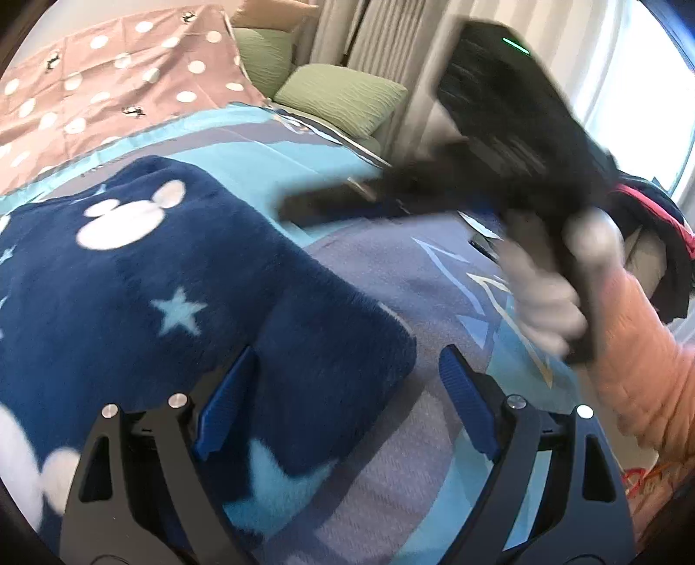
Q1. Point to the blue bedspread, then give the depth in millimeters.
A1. <391, 278>, 202 mm

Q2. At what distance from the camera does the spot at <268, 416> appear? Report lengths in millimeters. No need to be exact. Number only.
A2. 93

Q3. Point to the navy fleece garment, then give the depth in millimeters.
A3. <183, 283>, 118 mm

